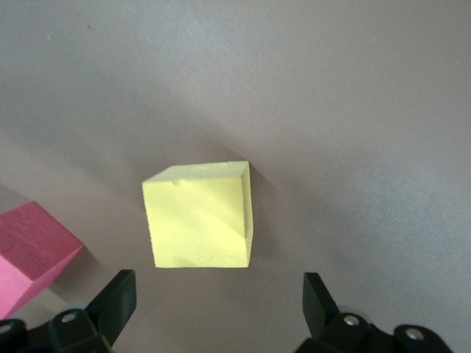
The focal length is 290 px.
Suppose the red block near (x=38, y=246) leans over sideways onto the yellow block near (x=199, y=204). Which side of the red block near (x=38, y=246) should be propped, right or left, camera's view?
right
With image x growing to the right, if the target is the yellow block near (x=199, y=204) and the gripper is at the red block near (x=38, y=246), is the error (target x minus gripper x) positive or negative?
positive
